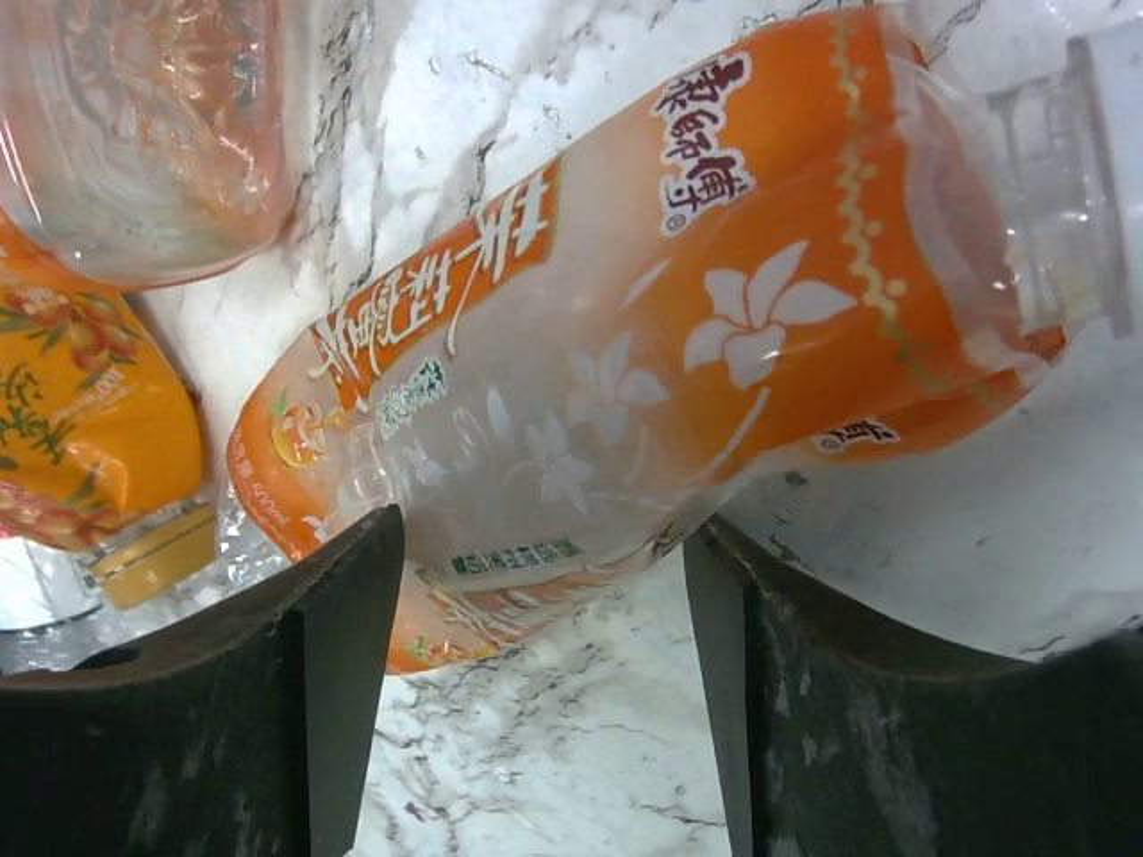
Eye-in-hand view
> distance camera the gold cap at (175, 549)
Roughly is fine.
I'd estimate 23cm.
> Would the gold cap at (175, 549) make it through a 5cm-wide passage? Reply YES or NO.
YES
